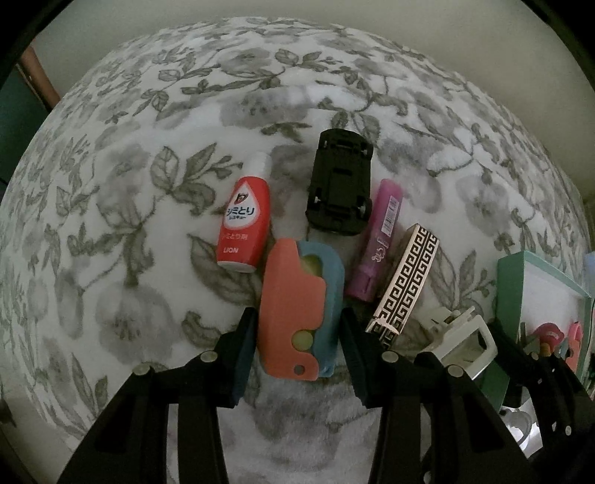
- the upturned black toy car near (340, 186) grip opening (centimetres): 3.3
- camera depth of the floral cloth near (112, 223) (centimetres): 13.3
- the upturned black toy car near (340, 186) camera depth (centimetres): 11.6
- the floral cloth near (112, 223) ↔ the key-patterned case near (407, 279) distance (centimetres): 20.8
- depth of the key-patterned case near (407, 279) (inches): 4.6
